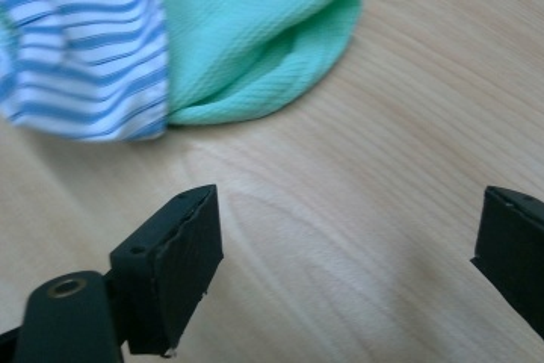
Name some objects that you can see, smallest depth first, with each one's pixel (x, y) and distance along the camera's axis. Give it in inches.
- blue white striped cloth: [82, 70]; 4.5 in
- green cloth: [230, 59]; 5.2 in

